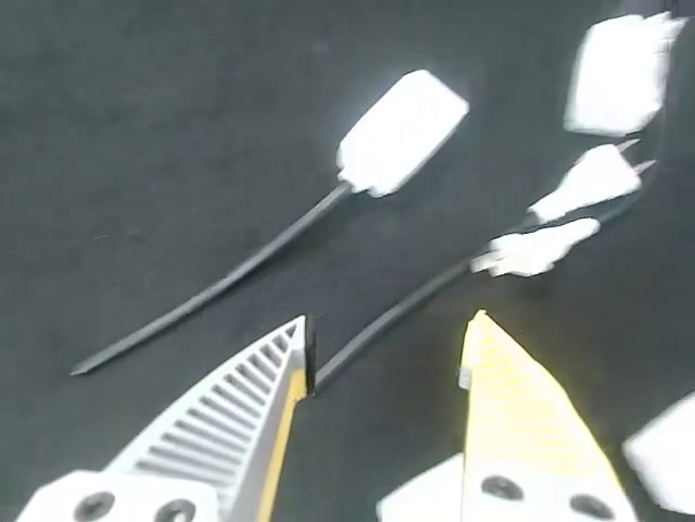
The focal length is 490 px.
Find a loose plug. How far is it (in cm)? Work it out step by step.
Position in the image: (592, 179)
Edges: (578, 160), (594, 204)
Size in pixels = √((594 - 578)² + (204 - 160)²) = 47 px
Real size ≈ 2.1 cm
Distance = focal length · real size / size in pixels = 490 · 2.1 / 47 = 21.9 cm
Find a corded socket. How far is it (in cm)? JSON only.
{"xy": [402, 131], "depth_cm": 20.7}
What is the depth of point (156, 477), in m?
0.075
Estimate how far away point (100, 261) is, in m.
0.202
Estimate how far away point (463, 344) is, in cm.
20.7
